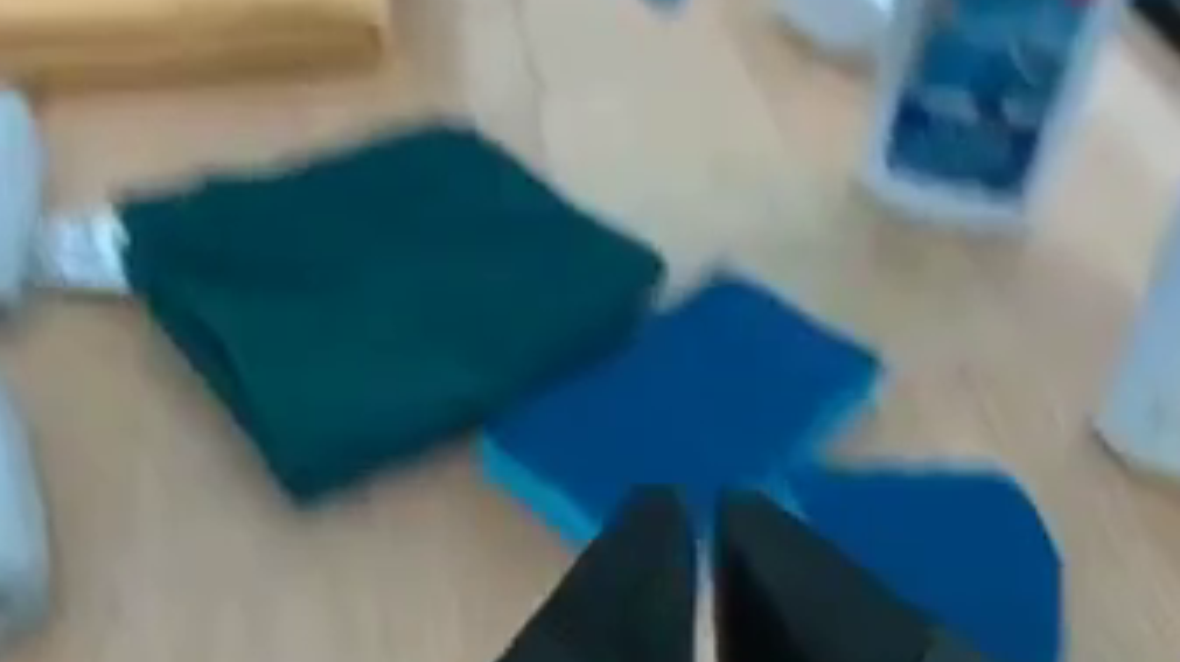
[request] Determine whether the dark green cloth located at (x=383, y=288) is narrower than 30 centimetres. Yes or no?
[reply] Yes
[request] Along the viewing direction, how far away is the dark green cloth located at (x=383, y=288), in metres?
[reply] Approximately 0.334 metres
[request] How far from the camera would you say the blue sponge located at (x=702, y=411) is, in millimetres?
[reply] Approximately 315 millimetres
